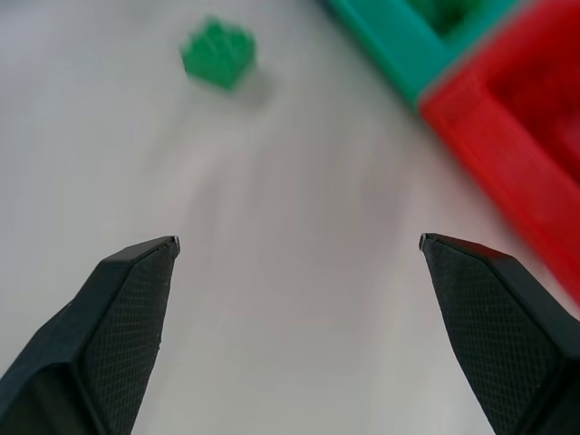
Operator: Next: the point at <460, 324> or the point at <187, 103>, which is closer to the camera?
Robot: the point at <460, 324>
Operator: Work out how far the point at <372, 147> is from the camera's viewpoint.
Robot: roughly 0.204m
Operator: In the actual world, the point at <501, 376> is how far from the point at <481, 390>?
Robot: roughly 0.008m
